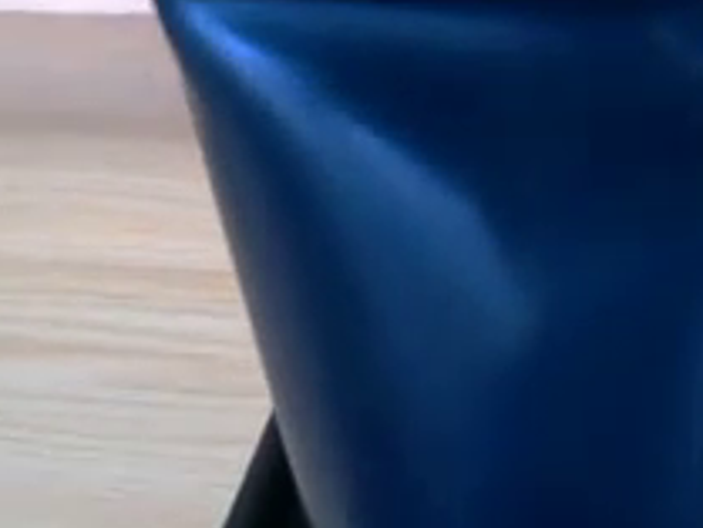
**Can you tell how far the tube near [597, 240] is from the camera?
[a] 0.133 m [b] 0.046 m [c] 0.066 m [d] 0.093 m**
b

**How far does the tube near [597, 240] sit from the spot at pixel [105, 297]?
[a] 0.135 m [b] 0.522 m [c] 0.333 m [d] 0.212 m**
c

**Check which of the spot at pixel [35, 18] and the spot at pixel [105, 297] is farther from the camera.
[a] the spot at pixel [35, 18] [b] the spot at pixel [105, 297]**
a

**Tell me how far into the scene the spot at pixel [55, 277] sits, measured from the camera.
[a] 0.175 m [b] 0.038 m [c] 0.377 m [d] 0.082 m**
c

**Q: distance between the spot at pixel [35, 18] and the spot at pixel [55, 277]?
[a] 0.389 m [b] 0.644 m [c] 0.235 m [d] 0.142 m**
c

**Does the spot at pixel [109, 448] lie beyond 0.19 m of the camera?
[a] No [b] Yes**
b

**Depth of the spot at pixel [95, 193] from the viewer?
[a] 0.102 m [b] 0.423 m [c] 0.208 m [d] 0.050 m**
b

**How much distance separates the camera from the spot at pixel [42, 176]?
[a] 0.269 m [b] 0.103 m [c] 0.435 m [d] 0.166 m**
c

